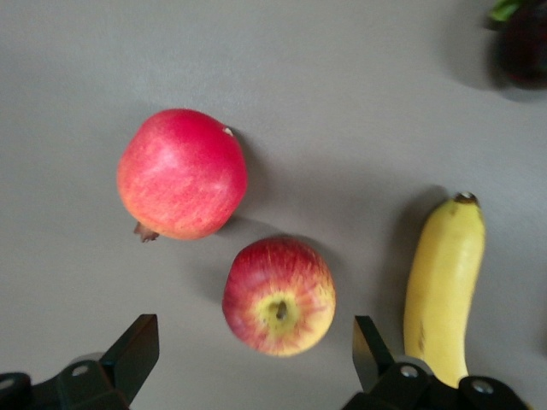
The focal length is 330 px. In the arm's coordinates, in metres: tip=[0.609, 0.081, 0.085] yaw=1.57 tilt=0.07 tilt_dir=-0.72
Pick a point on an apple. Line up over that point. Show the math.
Apple: pixel (279, 295)
Going straight down, the gripper lands at: (261, 306)
Error right in the image ~ 0.011 m
Error up in the image ~ 0.006 m
Image right, in the arm's axes = (cos(yaw), sin(yaw)) = (cos(1.57), sin(1.57)) = (0.001, 1.000)
Image up, in the arm's axes = (-sin(yaw), cos(yaw)) = (-1.000, 0.001)
Move = error right * image right + error up * image up = 0.011 * (0.001, 1.000) + 0.006 * (-1.000, 0.001) = (-0.006, 0.011) m
Target = tip + move = (0.609, 0.081) + (-0.006, 0.011) = (0.603, 0.092) m
Length of the move = sqrt((-0.006)**2 + 0.011**2) = 0.013 m
Lined up to begin with (within 0.02 m)? 0.013 < 0.02, so yes
